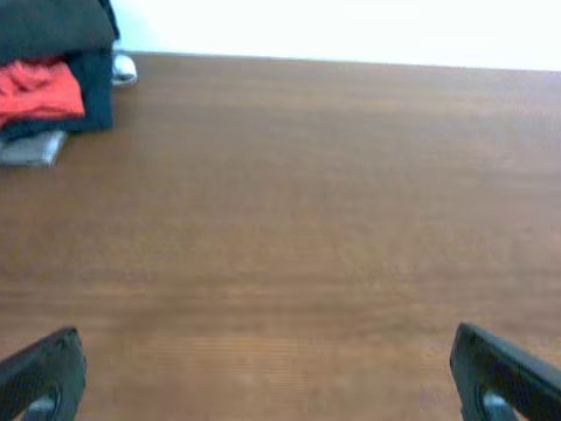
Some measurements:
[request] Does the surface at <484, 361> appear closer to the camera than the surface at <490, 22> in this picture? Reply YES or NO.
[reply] YES.
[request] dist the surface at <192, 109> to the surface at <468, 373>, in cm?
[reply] 38.4
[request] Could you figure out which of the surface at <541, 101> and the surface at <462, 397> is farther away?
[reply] surface at <541, 101>
